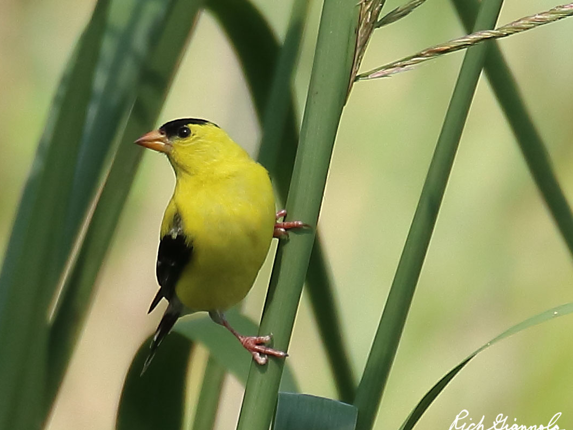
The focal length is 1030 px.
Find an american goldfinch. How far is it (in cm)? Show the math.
Position in the image: (211, 227)
Opposite edges: (207, 120), (258, 362)
Apparent span = sqrt((258 - 207)**2 + (362 - 120)**2) = 247 px
Actual span ~ 9.4 cm
Distance = focal length * actual span / apparent span = 1030 * 9.4 / 247 = 39.2 cm
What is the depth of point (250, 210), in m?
0.369
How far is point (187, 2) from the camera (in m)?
0.361
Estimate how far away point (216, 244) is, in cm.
38.1
